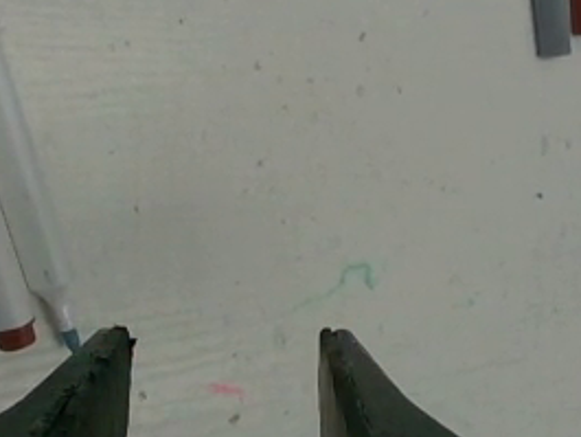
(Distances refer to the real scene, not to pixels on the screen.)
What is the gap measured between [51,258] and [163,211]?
4.0 centimetres

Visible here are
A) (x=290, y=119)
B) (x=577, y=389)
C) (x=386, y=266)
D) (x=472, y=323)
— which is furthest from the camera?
(x=577, y=389)

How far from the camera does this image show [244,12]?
0.873 feet

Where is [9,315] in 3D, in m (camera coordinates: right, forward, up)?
(-0.072, 0.219, -0.025)

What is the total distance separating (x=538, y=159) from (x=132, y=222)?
0.18m

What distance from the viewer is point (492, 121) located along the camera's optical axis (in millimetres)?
329

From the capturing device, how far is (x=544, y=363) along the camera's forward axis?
1.153ft

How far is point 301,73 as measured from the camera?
27.9cm

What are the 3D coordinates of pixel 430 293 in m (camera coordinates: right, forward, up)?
(0.051, 0.314, -0.027)

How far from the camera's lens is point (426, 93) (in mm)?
310

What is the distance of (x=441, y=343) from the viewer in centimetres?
31.9

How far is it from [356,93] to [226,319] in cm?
8.9

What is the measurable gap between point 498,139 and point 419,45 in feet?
0.17

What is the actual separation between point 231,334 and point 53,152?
79 mm

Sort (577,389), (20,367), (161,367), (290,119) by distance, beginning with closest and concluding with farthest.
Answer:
(20,367) < (161,367) < (290,119) < (577,389)

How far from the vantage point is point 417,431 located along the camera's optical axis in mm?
97

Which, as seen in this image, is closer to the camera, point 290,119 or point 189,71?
point 189,71

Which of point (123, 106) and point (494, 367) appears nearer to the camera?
point (123, 106)

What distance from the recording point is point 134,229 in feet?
0.81

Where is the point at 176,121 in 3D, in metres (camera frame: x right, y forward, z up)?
(-0.034, 0.254, 0.029)

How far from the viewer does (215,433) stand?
0.872 ft

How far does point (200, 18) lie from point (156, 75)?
2.3 centimetres

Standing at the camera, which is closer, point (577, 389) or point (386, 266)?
point (386, 266)
